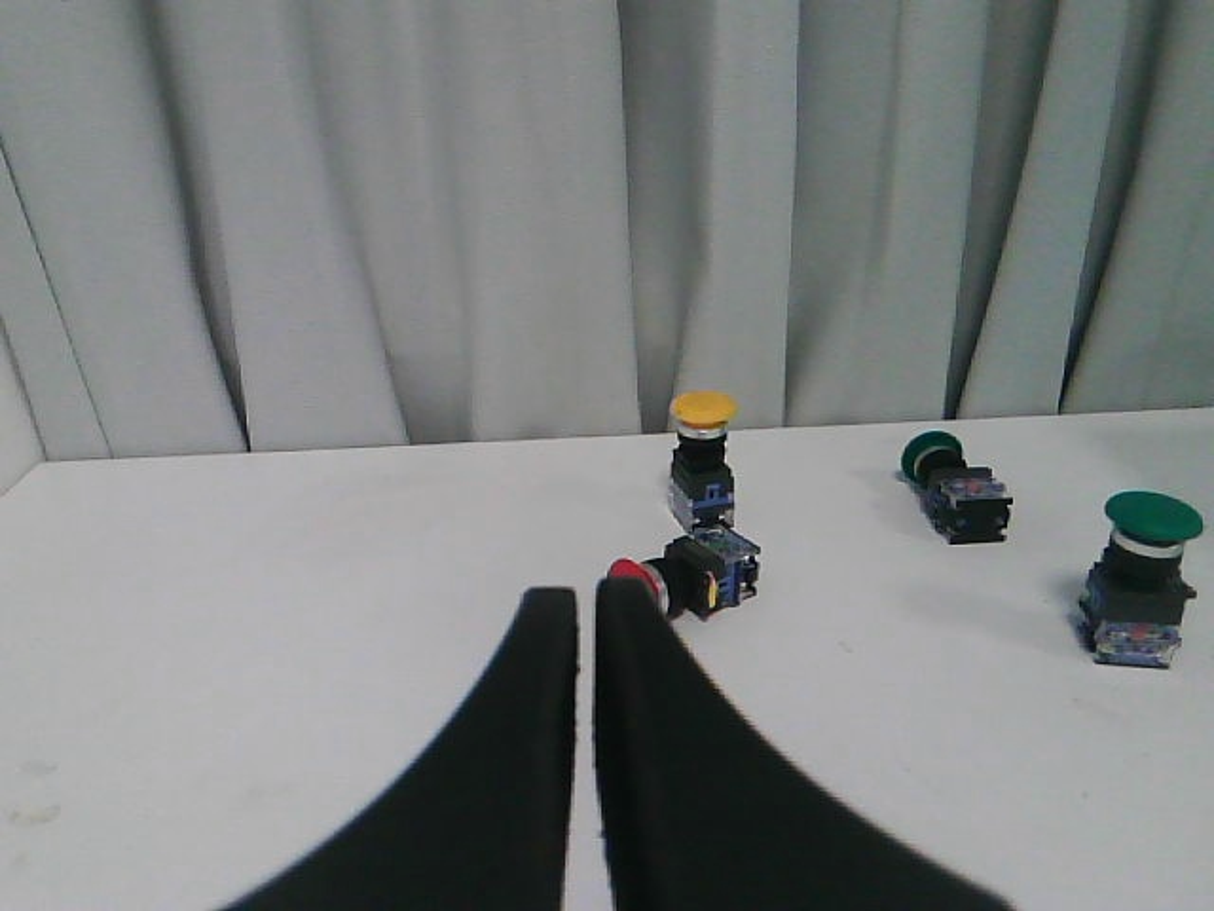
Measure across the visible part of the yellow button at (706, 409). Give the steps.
True size ≈ 3.6 cm
Endpoints: (672, 409), (736, 409)
Apparent size = 736 - 672 = 64 px
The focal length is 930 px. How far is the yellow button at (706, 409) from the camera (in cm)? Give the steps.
Distance from the camera = focal length * true size / apparent size = 930 * 3.6 / 64 = 52.3 cm
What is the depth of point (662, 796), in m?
0.071
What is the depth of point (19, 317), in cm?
62.7
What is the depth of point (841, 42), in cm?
57.2
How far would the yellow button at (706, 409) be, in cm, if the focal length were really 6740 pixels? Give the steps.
Distance from the camera = focal length * true size / apparent size = 6740 * 3.6 / 64 = 379.1 cm
